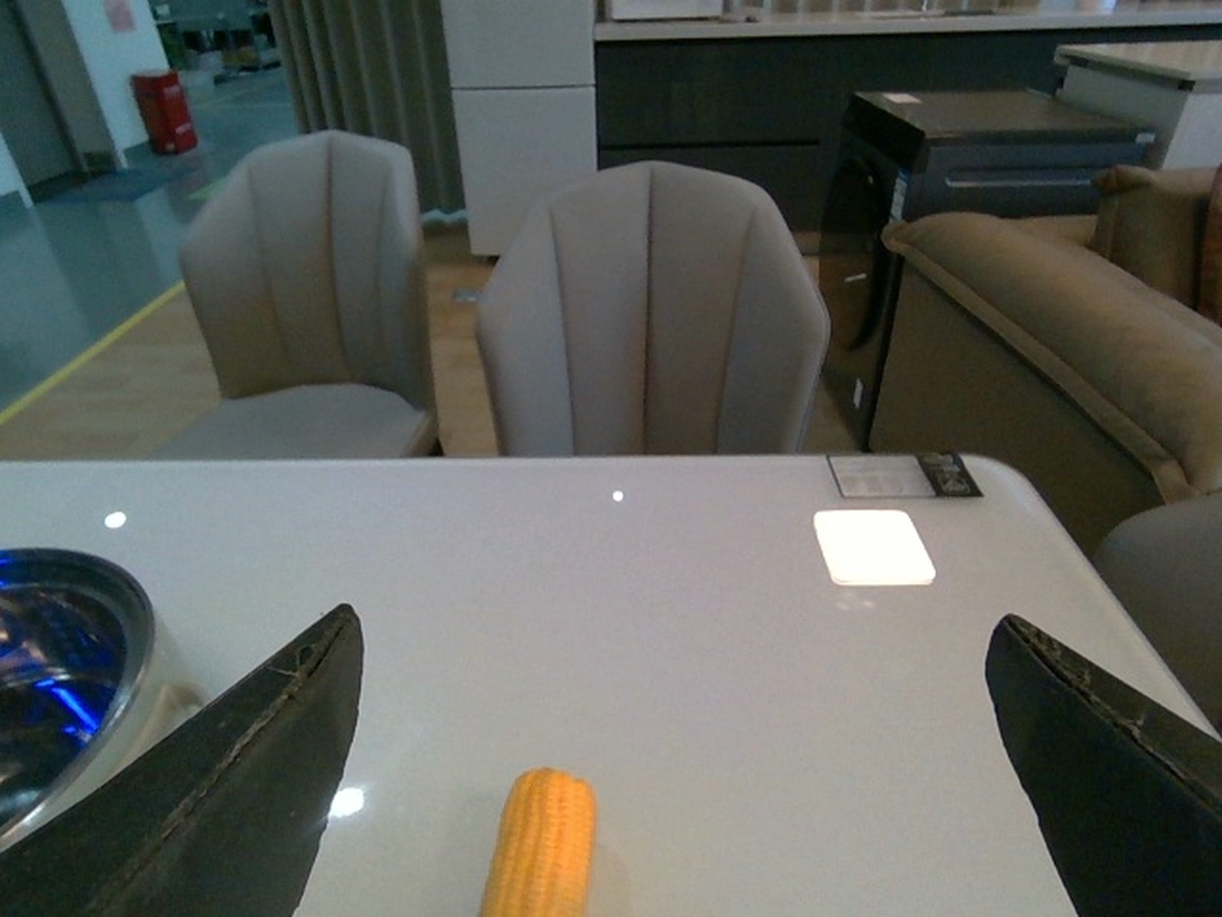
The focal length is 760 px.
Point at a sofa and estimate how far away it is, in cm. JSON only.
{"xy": [1041, 344], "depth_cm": 122.0}
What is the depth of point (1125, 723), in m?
0.077
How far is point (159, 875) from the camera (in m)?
0.062
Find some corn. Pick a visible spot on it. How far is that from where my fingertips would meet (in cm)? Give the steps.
Where the fingertips would meet: pixel (671, 638), depth ≈ 10.0 cm
Corn: pixel (539, 841), depth ≈ 37.8 cm
Forward = object depth - fingertip depth = 37.8 - 10.0 = 27.8 cm
Right of the fingertips ≈ -4.4 cm
Down from the fingertips ≈ 16.4 cm
Distance = √(forward² + right² + down²) = √(27.8² + (-4.4)² + 16.4²) = 32.6 cm
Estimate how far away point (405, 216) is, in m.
1.289
